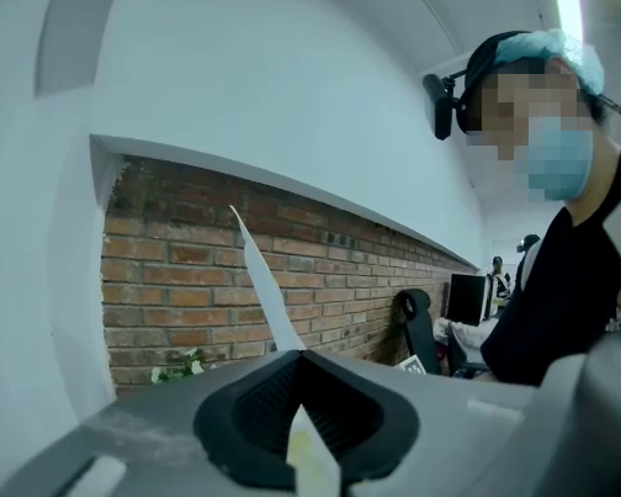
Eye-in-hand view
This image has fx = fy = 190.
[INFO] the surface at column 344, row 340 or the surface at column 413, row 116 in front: The surface at column 344, row 340.
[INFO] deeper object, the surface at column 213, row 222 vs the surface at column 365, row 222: The surface at column 365, row 222.
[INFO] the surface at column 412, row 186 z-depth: 89.7 centimetres.
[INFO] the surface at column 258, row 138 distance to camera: 40.2 centimetres.
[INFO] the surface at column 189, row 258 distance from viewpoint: 43.6 centimetres.
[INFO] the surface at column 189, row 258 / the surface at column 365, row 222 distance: 75.1 centimetres.
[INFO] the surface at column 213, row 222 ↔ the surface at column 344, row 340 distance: 72.4 centimetres.
